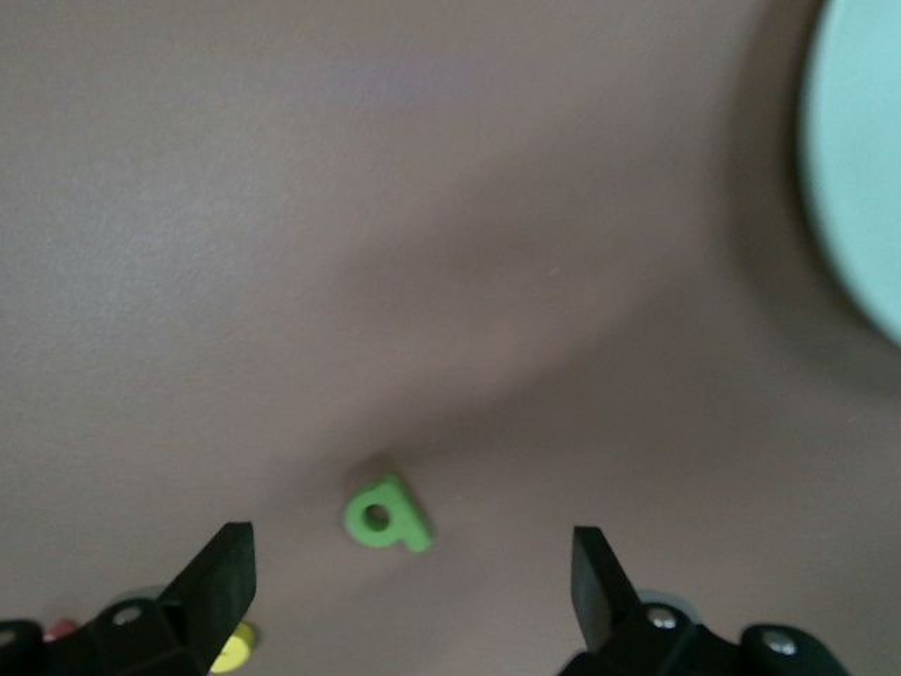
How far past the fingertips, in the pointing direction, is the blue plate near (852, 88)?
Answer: 3.5 cm
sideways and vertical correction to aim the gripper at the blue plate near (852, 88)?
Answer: right 14.7 cm; up 14.2 cm
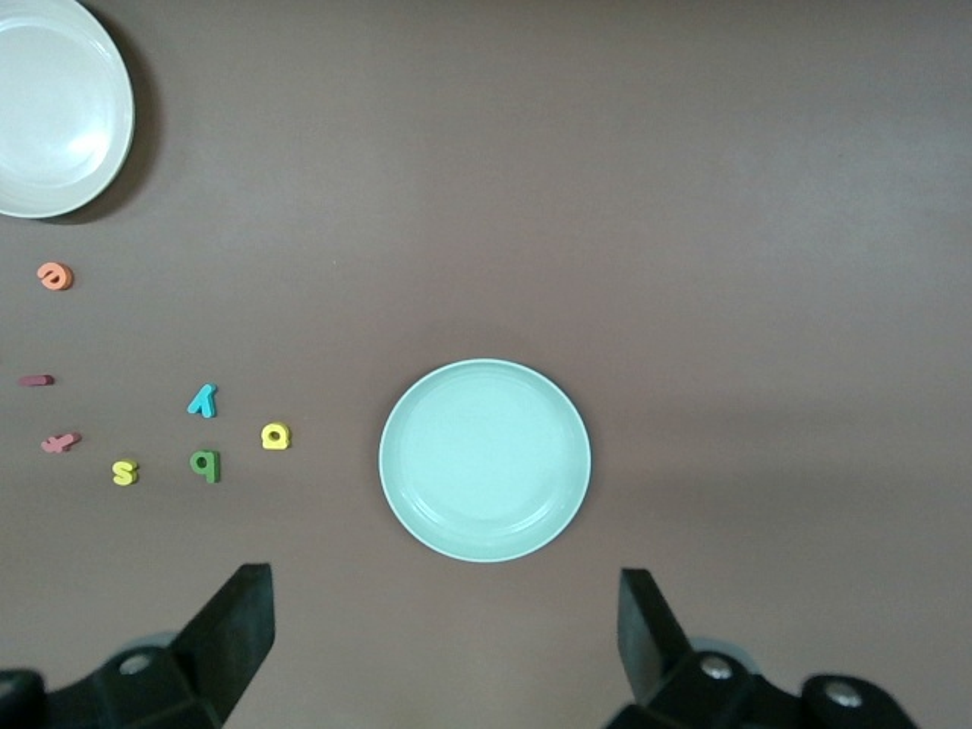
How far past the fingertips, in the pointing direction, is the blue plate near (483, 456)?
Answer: 40.2 cm
